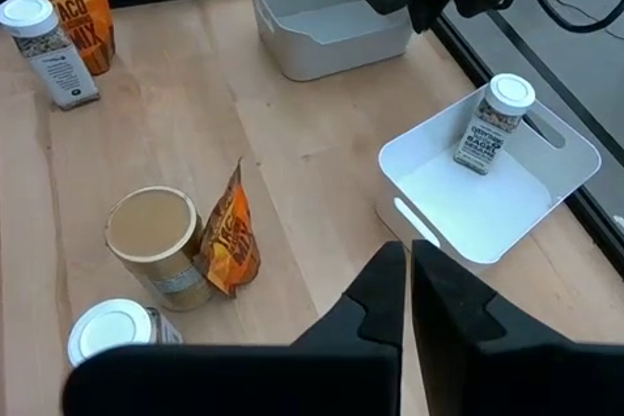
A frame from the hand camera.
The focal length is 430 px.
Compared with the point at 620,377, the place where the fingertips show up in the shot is higher.
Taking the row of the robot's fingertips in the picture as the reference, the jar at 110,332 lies below it.
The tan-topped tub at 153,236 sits 23 cm from the gripper's fingertips.
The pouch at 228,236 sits 24 cm from the gripper's fingertips.
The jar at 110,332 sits 22 cm from the gripper's fingertips.
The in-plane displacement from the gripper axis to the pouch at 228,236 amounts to 12 cm left and 10 cm down.
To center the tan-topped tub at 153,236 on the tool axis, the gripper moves 15 cm left and 8 cm down.
